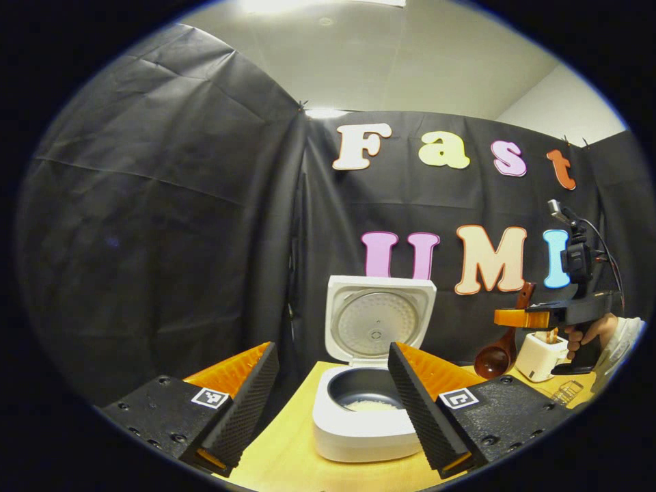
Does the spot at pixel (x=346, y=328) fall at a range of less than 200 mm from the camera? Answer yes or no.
No.
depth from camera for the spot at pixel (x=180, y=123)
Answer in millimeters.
Roughly 338 mm from the viewpoint.
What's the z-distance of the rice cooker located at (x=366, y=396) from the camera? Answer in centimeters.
That's 40.6 cm.
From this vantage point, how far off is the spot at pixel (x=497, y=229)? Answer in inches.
It's 25.6 in away.
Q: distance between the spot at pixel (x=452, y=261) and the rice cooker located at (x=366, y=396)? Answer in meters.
About 0.585 m, straight-line.
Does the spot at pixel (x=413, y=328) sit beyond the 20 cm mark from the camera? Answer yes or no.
Yes.
